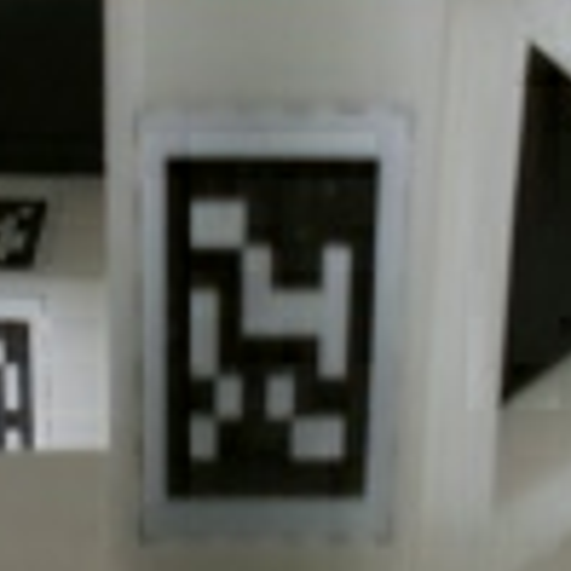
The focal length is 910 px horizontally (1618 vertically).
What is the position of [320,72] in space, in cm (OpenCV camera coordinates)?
(0.3, -1.1, 8.3)

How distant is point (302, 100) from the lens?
0.273 feet

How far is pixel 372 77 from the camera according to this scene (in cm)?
8.3

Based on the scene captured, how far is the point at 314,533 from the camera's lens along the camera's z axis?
0.293 feet

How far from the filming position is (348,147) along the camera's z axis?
84 millimetres

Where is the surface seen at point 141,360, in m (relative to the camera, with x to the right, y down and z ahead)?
(-0.014, 0.004, 0.086)

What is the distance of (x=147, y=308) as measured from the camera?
0.085 m

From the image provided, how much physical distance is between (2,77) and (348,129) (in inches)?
4.36

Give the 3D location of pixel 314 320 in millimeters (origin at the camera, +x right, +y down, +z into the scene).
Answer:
(3, 2, 86)

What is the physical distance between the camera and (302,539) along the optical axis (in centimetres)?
8.9

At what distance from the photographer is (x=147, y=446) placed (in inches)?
3.42

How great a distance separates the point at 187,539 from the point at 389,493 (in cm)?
2.0

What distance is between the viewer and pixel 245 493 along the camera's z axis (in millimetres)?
88

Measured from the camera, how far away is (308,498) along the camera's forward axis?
89 millimetres
